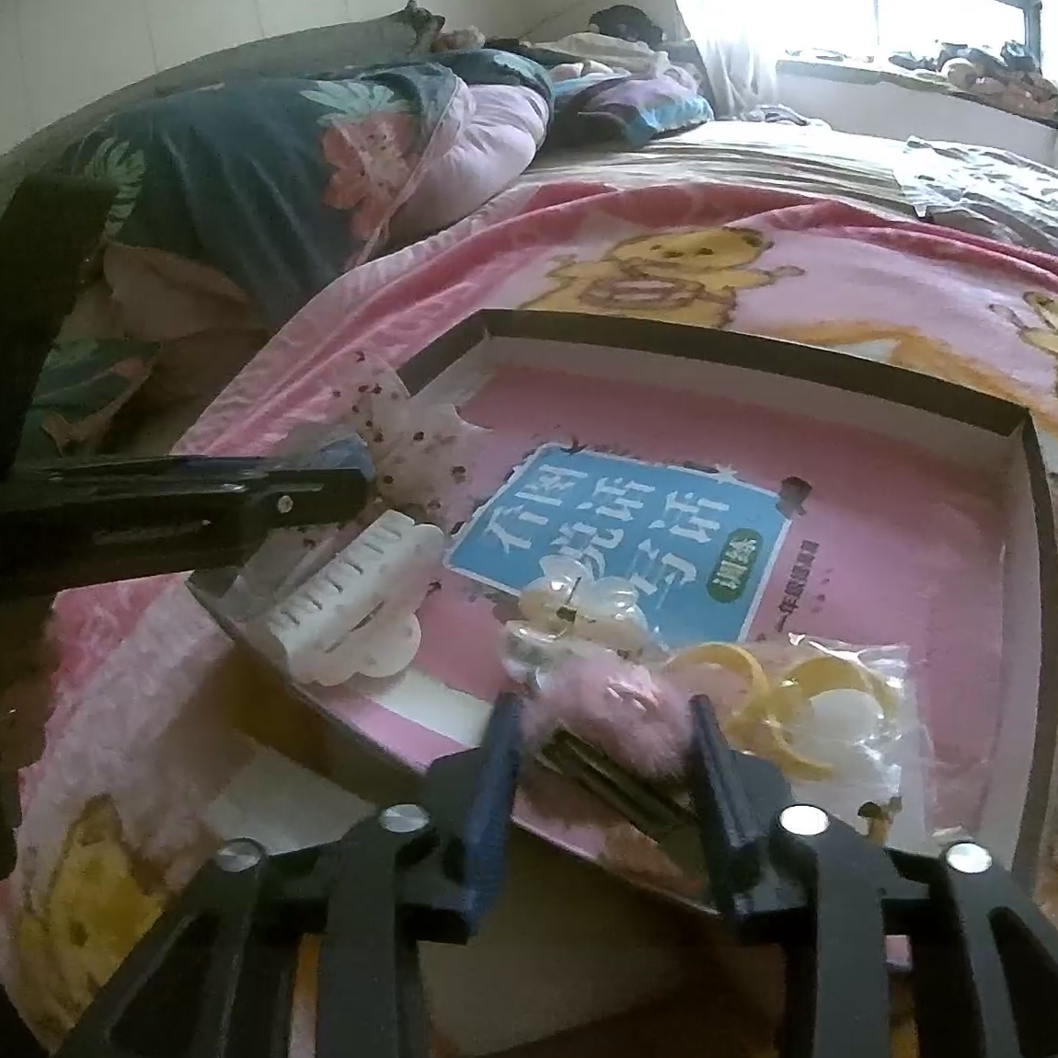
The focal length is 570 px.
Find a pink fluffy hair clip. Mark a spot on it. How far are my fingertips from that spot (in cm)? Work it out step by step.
Where the fingertips would meet: pixel (606, 728), depth: about 12.9 cm
Pink fluffy hair clip: pixel (630, 713), depth: about 11.6 cm
Ahead = object depth - fingertip depth = 11.6 - 12.9 = -1.3 cm
Right of the fingertips: about 0.5 cm
Down from the fingertips: about -0.7 cm
Total distance = sqrt(ahead^2 + right^2 + down^2) = sqrt((-1.3)^2 + 0.5^2 + (-0.7)^2) = 1.6 cm
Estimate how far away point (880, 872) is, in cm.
6.5
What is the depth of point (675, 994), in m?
0.117
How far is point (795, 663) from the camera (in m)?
0.148
